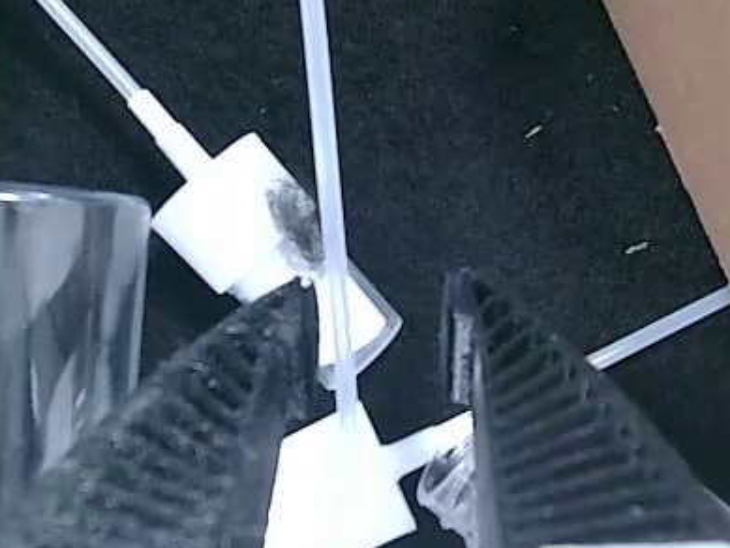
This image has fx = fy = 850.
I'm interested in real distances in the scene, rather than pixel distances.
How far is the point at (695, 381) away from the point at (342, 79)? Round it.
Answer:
9 cm
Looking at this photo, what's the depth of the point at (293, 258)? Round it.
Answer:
14 cm
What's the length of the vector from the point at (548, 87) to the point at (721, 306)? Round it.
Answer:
5 cm
